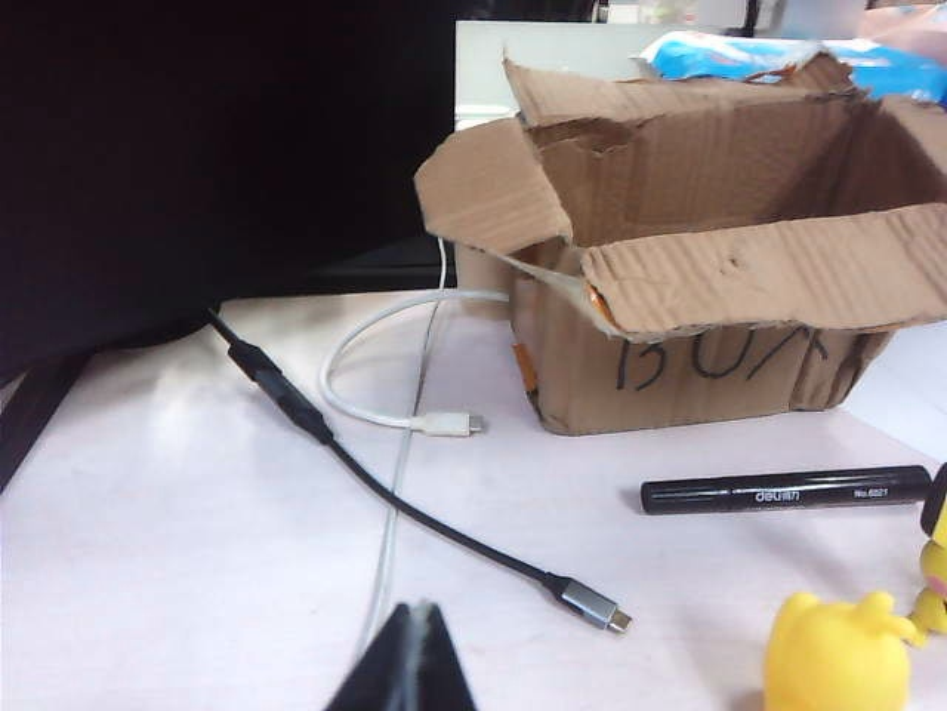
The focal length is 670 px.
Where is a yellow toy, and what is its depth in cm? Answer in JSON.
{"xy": [836, 658], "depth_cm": 20.7}
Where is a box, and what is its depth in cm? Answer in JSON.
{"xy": [718, 243], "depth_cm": 27.0}
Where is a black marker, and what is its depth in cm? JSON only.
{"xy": [882, 485], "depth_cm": 31.9}
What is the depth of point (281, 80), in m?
0.346
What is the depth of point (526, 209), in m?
0.284
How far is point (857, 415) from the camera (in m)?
0.391
